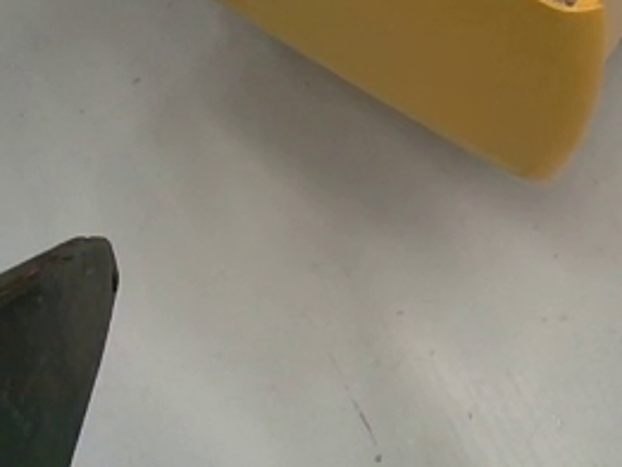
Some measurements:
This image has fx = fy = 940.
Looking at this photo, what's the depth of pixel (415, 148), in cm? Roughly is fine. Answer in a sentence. Relative to the camera, pixel (415, 148) sits at a depth of 37 centimetres.
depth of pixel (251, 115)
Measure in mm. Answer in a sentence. Seen from the camera, pixel (251, 115) lies at a depth of 384 millimetres.
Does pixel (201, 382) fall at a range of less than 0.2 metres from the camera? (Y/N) N
